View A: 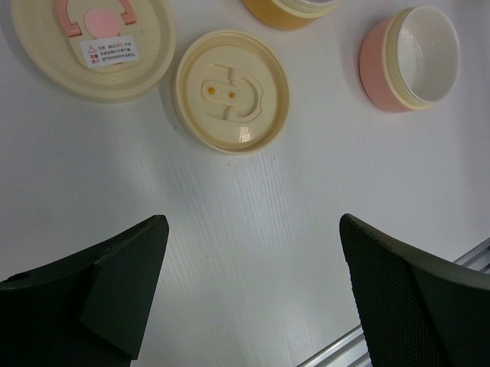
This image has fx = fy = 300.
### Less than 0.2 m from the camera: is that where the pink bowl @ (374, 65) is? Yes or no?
No.

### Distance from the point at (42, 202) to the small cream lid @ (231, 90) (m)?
0.188 m.

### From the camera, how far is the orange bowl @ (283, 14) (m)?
0.278 m.

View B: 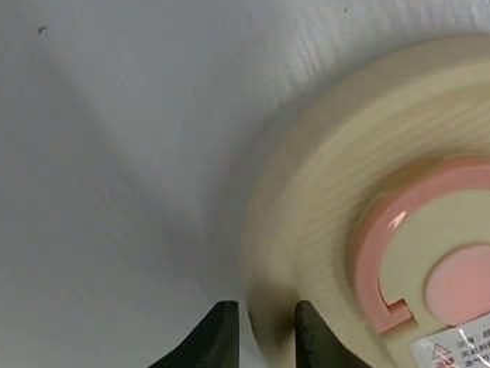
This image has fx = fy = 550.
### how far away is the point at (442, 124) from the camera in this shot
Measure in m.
0.124 m.

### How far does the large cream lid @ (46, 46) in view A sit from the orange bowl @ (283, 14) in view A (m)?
0.200 m.

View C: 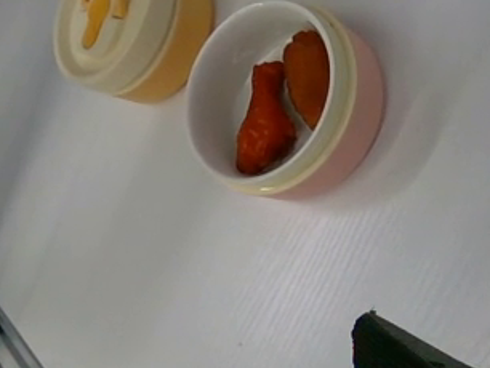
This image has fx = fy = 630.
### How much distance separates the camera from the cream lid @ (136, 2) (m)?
0.444 m.

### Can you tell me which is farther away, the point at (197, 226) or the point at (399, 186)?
The point at (197, 226).

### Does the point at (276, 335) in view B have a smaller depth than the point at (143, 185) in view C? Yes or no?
Yes.

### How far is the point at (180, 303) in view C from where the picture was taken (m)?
0.458 m.

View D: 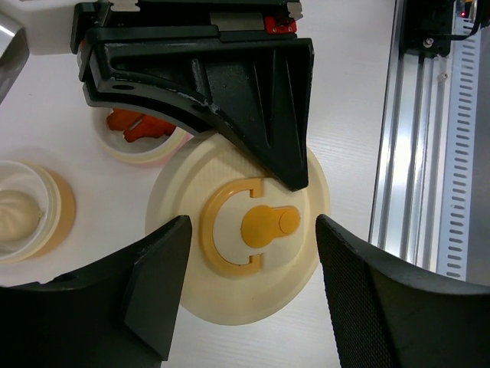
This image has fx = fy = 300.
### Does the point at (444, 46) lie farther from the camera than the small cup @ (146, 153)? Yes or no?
Yes.

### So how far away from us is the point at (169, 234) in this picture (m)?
0.115 m.

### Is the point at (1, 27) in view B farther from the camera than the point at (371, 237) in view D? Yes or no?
No.

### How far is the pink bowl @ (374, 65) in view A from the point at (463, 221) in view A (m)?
0.306 m.

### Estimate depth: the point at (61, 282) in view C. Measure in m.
0.552 m.

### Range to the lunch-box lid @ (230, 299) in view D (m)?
0.166 m.

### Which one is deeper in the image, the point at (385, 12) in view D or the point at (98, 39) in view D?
The point at (385, 12) in view D.

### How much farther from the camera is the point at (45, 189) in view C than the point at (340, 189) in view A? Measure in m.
0.232 m.

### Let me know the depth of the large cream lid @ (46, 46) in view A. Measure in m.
0.218 m.

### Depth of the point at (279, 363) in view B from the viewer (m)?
0.143 m.

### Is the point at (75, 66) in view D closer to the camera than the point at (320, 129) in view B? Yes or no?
No.

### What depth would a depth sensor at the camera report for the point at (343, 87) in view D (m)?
0.421 m.

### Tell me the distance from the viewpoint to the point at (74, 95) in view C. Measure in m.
0.582 m.

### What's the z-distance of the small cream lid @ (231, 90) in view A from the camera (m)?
0.289 m.

